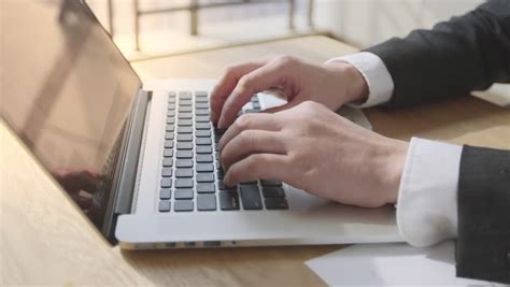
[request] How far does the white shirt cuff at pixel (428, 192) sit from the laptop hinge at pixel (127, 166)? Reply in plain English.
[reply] Straight-line distance, the laptop hinge at pixel (127, 166) to the white shirt cuff at pixel (428, 192): 290 mm.
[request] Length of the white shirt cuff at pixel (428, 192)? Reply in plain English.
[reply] At its longest, the white shirt cuff at pixel (428, 192) measures roughly 90 mm.
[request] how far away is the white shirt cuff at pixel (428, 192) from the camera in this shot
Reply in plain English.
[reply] The distance between the lens and the white shirt cuff at pixel (428, 192) is 859 mm.
